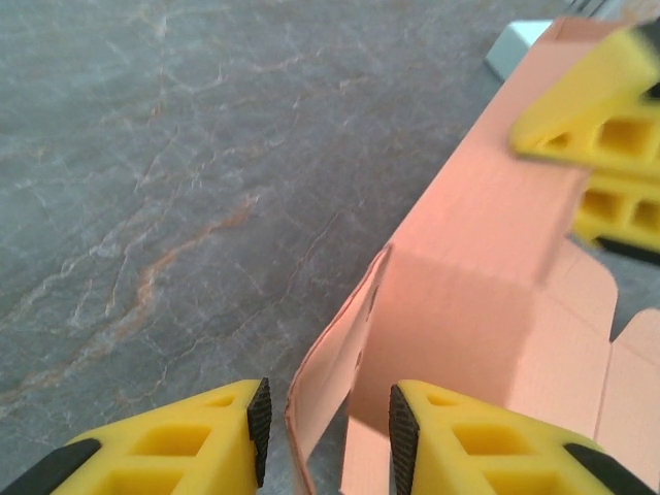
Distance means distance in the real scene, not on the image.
Prompt: what is distance between the point at x=485, y=67 and the point at x=416, y=240
Response: That's roughly 37.7 cm.

Prompt: i need the depth for the point at x=353, y=112
Response: 30.8 cm or so.

Prompt: Is the point at x=515, y=208 or the point at x=435, y=94 the nearer one?
Response: Closer: the point at x=515, y=208

Prompt: What's the camera's distance to the point at x=372, y=353?
Response: Looks like 11.0 cm.

